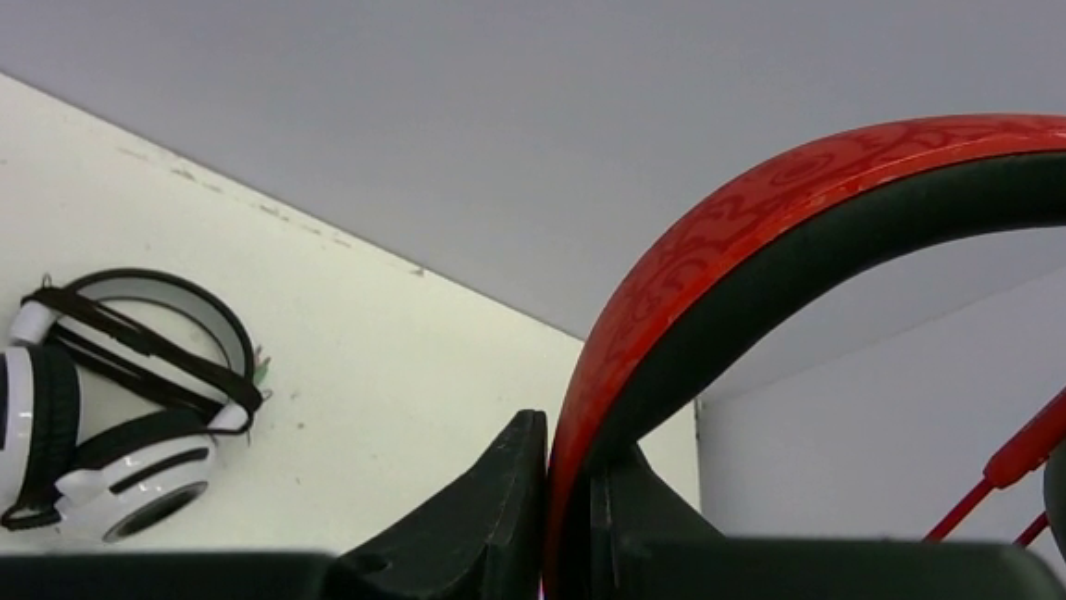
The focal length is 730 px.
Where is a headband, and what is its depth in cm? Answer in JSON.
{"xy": [84, 299], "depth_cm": 47.9}
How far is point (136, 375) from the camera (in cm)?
51.8
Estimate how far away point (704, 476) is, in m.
1.02
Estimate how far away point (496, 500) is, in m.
0.10
